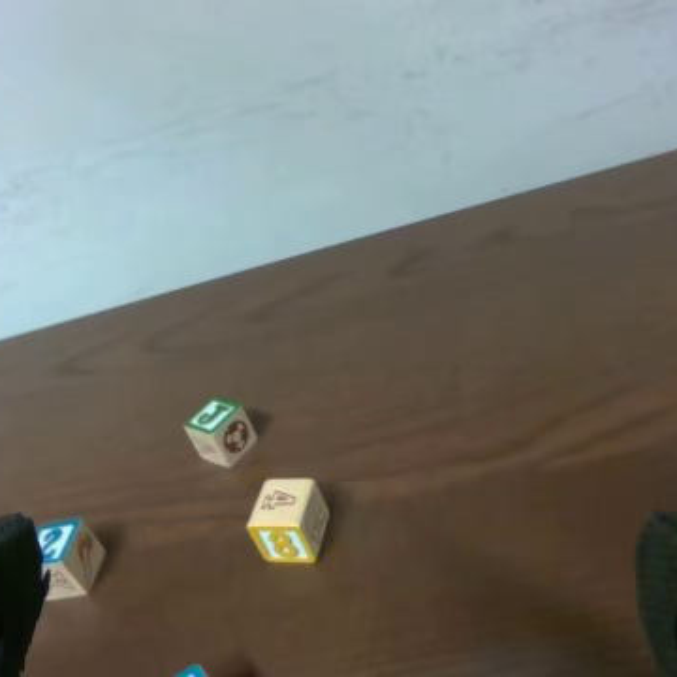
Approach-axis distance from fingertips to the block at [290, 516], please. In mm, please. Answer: Roughly 165 mm
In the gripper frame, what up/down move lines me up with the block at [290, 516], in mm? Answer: 135 mm down
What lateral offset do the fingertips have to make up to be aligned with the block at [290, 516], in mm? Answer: 20 mm left
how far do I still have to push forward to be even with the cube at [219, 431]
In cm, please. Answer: Roughly 24.8 cm
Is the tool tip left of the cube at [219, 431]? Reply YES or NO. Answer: NO
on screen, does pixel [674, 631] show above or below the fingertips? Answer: Below
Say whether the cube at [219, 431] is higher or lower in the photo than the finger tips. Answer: Higher
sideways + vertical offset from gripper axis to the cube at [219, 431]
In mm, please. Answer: 70 mm left, 140 mm down
